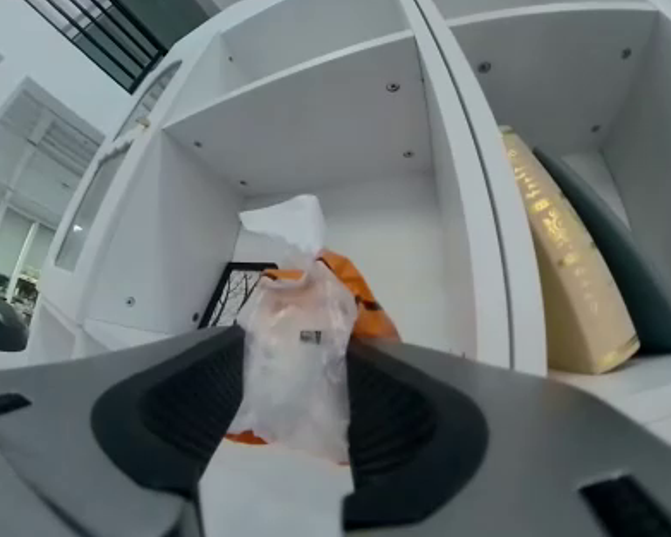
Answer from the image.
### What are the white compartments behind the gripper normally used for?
They are used for storing or displaying things.

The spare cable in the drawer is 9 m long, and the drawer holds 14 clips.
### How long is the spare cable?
9 m

### Depth reading at the pack at (301,316) (m)? No need to be exact. Number only.
0.11

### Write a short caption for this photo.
Gripper holding a bag by white shelves

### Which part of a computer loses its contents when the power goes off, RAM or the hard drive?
RAM

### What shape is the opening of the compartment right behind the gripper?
Roughly rectangular

